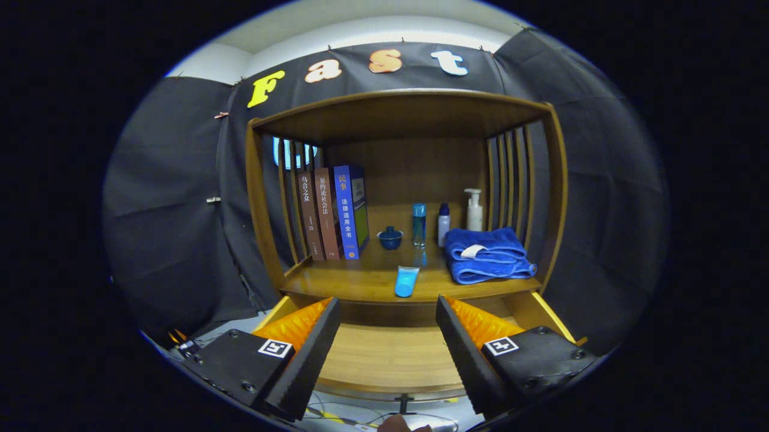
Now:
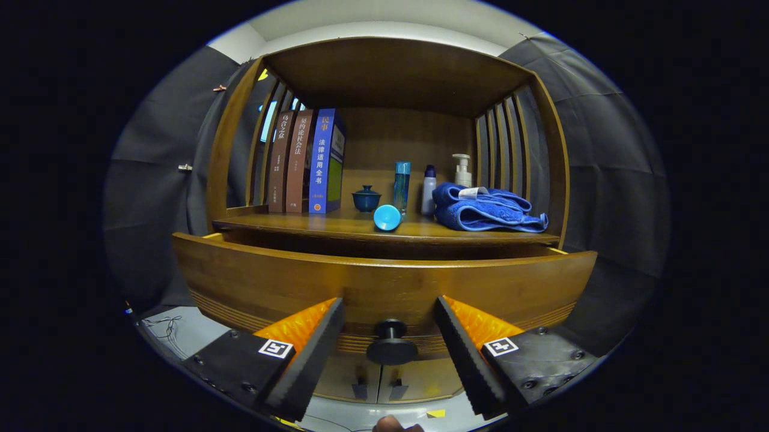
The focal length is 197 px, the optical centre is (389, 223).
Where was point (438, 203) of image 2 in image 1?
[447, 255]
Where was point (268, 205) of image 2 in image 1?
[311, 256]
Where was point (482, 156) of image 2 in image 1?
[494, 181]
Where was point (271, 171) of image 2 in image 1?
[307, 229]
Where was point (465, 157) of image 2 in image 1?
[476, 192]
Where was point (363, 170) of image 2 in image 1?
[384, 206]
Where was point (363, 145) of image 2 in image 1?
[381, 182]
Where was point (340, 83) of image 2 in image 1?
[346, 128]
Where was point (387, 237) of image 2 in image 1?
[406, 303]
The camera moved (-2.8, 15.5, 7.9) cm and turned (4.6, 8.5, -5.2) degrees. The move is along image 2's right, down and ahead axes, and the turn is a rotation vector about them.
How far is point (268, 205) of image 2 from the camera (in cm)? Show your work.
Same point in image 1: (311, 256)
Lens distortion: too large to triangulate
Estimated depth ≈ 35.8 cm
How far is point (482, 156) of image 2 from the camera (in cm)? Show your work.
Same point in image 1: (494, 181)
Lens distortion: too large to triangulate
Estimated depth ≈ 50.6 cm
